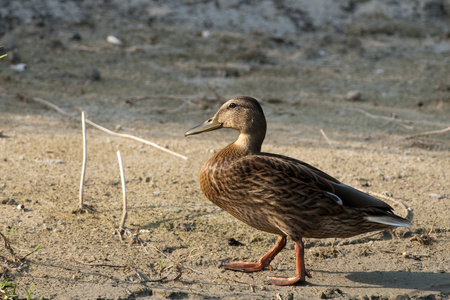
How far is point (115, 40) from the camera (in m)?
17.016
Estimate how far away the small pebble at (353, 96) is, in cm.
1508.6
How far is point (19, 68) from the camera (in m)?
14.875
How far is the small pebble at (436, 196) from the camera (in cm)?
966.4
